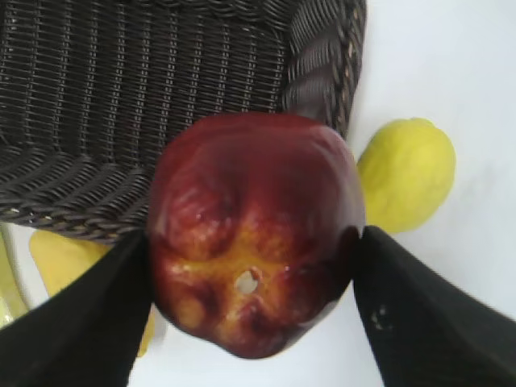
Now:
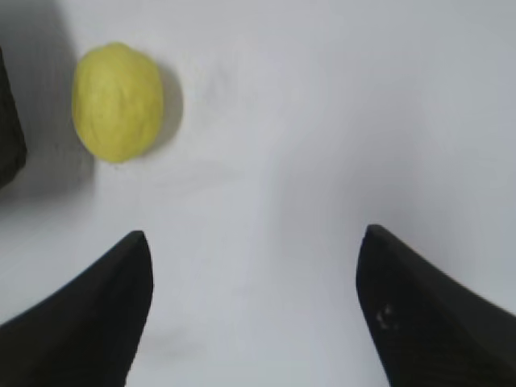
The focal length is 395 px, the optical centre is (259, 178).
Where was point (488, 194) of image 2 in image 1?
out of view
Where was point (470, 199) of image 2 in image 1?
out of view
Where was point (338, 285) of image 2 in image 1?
out of view
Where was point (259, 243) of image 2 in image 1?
hidden
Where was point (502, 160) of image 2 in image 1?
out of view
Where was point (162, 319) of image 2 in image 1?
[345, 346]
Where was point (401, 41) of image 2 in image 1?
out of view
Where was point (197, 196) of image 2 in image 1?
[433, 242]
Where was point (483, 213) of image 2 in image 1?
out of view
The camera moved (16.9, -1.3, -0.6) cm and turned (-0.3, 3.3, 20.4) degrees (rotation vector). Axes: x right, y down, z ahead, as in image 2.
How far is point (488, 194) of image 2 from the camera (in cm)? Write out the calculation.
Match in image 1: out of view, so can't triangulate
Depth ≈ 31.4 cm
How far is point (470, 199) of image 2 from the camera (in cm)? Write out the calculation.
Match in image 1: out of view, so can't triangulate
Depth ≈ 31.4 cm
